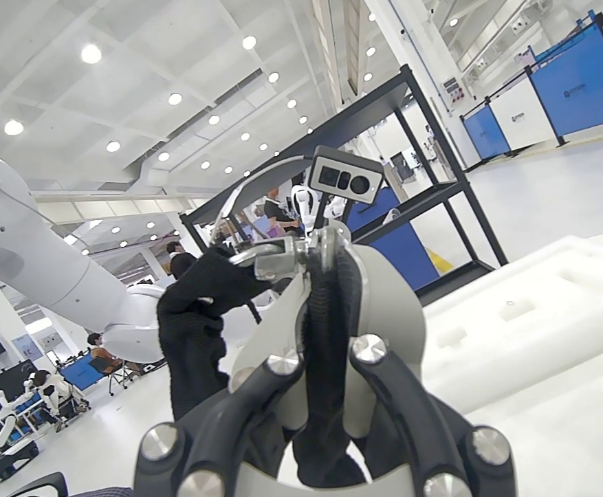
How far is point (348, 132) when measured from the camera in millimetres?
1167

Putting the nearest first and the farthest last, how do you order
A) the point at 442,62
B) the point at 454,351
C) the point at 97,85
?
1. the point at 454,351
2. the point at 442,62
3. the point at 97,85

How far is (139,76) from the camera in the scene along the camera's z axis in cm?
479.7

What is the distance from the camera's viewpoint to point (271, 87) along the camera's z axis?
6523 millimetres

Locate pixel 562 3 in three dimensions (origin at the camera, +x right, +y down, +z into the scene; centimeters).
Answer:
(406.5, -390.8, 481.4)

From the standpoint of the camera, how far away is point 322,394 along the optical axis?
11.3 centimetres

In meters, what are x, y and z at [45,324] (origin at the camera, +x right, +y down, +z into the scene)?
(-4.411, 1.319, 5.786)

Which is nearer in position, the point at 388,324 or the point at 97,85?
the point at 388,324

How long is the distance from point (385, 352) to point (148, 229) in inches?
278.89

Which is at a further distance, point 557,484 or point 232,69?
point 232,69

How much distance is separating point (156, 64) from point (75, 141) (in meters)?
1.735

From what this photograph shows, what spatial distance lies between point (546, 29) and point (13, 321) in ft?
30.959

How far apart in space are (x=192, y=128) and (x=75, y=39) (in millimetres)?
2686

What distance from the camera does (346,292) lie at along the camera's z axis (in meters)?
0.111

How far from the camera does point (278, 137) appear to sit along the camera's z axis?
682.7 centimetres

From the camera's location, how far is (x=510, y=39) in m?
5.748

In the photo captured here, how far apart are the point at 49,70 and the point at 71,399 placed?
4032 millimetres

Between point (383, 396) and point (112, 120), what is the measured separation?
6270 millimetres

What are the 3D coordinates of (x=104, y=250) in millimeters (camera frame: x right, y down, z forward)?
(-3666, 69, 6334)

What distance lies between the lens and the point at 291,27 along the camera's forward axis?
5476mm

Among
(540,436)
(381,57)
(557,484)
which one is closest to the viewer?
(557,484)

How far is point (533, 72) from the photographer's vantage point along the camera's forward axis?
3.600m

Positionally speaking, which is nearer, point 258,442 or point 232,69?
point 258,442
